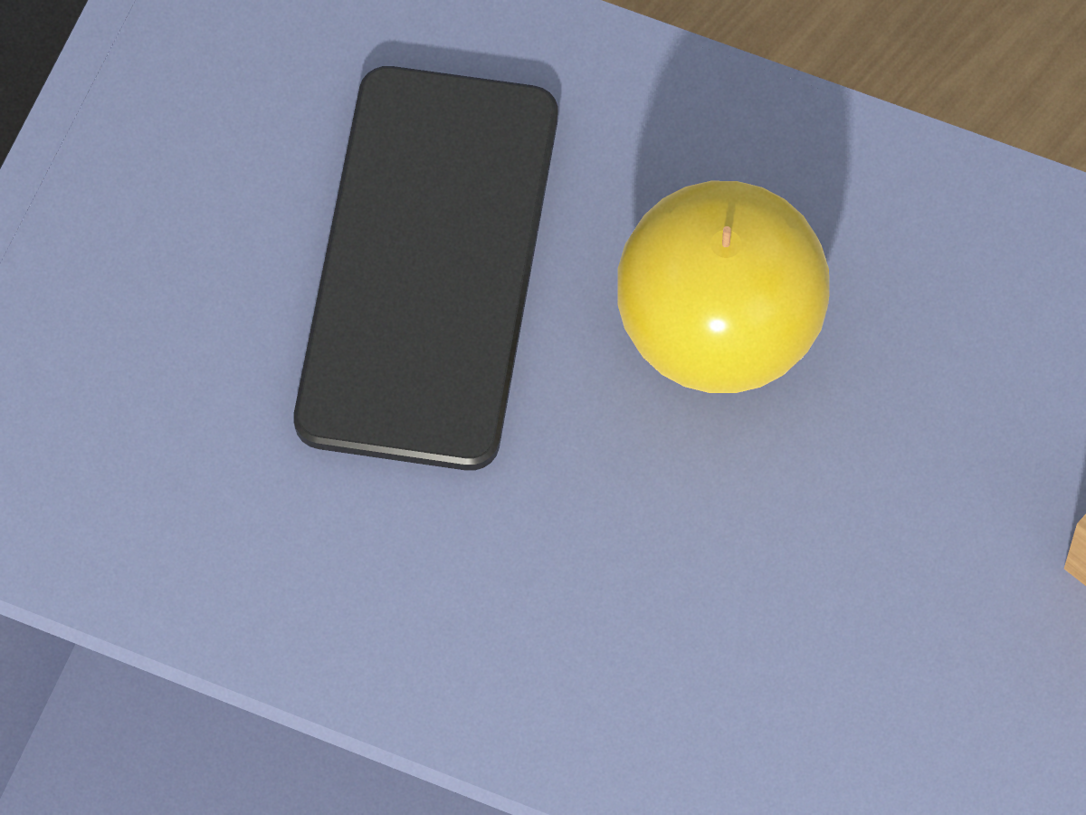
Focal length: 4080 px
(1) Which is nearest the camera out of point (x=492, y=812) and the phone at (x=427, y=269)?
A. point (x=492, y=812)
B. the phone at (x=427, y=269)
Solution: B
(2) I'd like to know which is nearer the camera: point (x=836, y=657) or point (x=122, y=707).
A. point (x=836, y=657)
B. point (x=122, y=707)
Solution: A
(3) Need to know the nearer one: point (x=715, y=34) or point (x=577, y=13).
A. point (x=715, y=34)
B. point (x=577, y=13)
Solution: B
